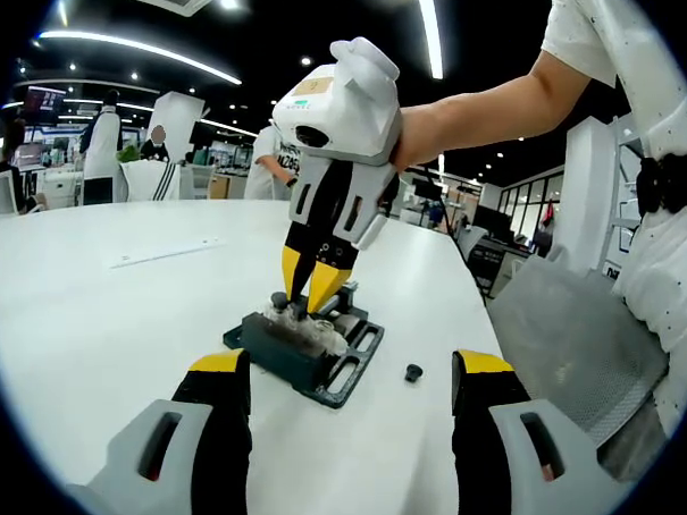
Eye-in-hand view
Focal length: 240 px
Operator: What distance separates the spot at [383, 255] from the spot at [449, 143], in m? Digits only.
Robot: 0.557
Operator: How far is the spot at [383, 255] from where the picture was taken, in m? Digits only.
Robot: 0.727
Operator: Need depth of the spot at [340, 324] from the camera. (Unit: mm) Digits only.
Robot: 263
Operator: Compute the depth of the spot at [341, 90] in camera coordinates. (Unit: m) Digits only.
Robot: 0.112
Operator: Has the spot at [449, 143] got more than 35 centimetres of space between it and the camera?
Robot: No.
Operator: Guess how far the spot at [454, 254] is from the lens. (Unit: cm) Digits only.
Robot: 102.2
